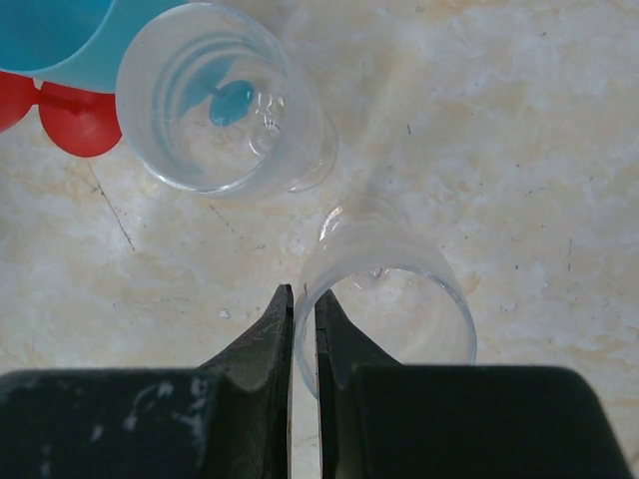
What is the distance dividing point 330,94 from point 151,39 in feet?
0.600

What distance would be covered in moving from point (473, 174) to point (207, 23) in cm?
22.3

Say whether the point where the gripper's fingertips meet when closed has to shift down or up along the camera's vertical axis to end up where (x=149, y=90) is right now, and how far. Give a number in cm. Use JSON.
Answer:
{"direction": "up", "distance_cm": 7.1}

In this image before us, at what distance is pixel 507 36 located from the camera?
0.892 ft

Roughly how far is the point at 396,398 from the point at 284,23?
0.304m

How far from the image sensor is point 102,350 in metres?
0.340

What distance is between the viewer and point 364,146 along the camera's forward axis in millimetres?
292

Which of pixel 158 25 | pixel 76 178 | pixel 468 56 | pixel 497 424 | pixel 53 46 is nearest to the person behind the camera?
pixel 497 424

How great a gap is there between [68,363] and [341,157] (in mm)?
300

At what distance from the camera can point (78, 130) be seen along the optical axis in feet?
1.001

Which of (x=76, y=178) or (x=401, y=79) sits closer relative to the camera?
(x=401, y=79)

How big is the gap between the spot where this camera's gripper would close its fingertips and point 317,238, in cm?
15.9

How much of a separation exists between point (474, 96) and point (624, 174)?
0.122 metres

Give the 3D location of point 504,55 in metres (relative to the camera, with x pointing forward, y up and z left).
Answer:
(0.274, 0.133, -0.131)

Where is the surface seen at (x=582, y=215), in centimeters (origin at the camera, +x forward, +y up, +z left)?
(28.6, 2.0, -19.4)

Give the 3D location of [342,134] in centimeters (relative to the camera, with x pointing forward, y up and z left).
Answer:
(29.3, 8.1, -1.8)

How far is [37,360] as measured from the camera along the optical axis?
348mm

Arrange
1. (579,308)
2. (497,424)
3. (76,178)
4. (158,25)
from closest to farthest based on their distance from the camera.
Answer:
(497,424), (158,25), (579,308), (76,178)

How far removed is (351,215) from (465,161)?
0.304 feet

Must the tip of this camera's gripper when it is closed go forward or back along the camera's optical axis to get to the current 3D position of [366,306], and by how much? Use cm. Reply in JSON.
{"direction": "forward", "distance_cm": 16.1}

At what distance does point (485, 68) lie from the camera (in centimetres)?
27.6

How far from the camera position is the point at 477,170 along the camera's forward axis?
288 mm

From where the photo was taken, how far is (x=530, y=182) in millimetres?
286

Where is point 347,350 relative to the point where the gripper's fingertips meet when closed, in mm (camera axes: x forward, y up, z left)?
(-62, -4, -10)

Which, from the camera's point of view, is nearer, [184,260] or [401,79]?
[401,79]

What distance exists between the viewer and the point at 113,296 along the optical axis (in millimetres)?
331

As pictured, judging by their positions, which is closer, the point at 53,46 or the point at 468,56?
the point at 53,46
